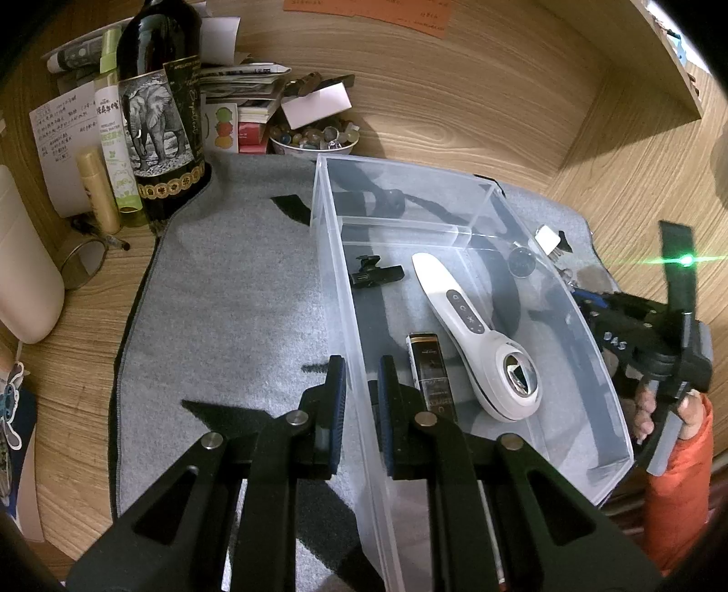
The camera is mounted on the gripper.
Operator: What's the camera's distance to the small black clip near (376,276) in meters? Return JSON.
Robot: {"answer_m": 0.206}
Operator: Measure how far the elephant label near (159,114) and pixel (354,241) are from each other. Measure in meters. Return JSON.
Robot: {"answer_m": 0.198}
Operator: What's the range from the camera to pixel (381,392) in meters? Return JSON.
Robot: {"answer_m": 0.096}
